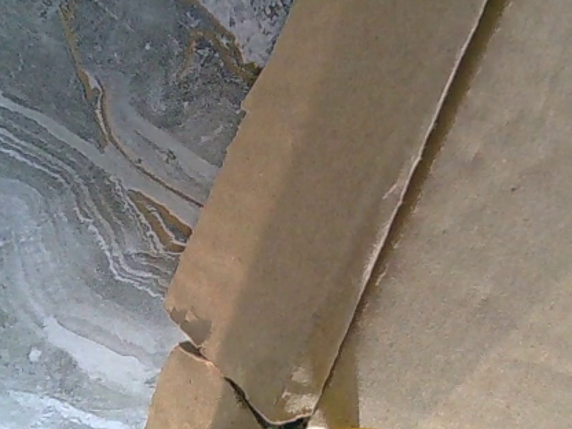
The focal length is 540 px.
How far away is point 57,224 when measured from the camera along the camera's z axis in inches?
4.16

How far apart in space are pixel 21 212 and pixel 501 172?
90mm

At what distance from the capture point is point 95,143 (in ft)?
0.350

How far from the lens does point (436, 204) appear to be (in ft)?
0.311

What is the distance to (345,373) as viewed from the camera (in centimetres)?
9.2

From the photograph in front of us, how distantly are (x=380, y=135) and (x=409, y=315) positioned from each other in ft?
0.111

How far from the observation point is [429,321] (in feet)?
0.335

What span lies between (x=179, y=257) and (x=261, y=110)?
3.7 cm

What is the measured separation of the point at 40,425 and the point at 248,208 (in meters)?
0.066

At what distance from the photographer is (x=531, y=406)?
12.7 centimetres

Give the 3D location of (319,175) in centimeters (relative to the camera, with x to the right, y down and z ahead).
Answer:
(0.6, -0.6, 9.3)

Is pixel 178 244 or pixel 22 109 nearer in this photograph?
pixel 22 109

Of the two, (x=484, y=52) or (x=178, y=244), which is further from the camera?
(x=178, y=244)

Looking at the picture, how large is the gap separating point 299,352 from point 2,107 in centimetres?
6.9

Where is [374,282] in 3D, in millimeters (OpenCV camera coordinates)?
(15, 12, 92)

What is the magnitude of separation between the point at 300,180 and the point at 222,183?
0.026 metres

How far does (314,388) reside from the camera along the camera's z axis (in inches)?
3.43

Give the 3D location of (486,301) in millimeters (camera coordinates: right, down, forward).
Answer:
(41, 18, 110)

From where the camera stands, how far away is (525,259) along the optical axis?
0.112m

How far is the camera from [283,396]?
0.274ft
